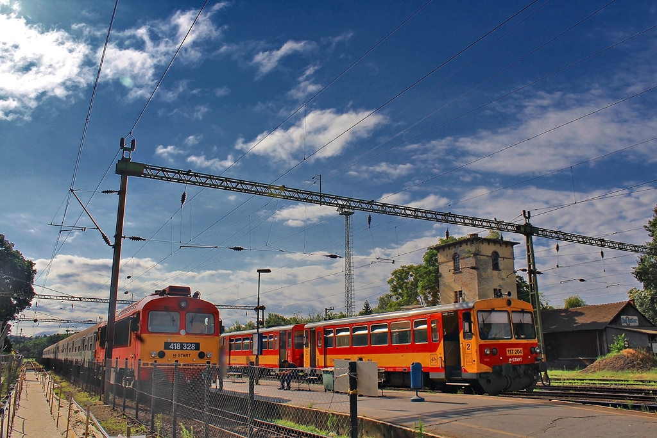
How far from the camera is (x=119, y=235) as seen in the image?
18.3 meters

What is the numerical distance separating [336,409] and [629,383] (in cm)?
1606

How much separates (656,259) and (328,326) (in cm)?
3000

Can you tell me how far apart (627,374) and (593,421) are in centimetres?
2152

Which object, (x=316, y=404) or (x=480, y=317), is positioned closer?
(x=316, y=404)

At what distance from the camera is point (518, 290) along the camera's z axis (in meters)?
50.1

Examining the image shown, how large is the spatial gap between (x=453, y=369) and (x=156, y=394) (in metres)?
9.22

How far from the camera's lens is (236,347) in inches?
1358

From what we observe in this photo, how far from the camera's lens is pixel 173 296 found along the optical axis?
1686cm

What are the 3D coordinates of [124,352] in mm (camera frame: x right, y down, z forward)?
(-7125, 4668, 17750)

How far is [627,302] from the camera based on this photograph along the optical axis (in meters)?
37.9

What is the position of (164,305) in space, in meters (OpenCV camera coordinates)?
(-5.33, 2.82, 16.50)

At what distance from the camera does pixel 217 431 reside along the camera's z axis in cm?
871

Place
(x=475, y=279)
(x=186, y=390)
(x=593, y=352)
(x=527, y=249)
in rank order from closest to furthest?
(x=186, y=390) → (x=527, y=249) → (x=593, y=352) → (x=475, y=279)

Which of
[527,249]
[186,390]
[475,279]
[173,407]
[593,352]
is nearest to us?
[173,407]

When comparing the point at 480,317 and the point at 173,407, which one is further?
the point at 480,317

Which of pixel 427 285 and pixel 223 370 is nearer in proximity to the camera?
pixel 223 370

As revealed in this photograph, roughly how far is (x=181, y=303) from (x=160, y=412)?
5.96m

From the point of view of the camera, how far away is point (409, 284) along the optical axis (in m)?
58.1

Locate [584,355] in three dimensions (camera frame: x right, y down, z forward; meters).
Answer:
(18.03, 9.61, 35.69)

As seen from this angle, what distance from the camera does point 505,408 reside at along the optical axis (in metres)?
11.1

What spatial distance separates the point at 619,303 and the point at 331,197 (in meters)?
25.4

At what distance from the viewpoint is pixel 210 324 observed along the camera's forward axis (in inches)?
679
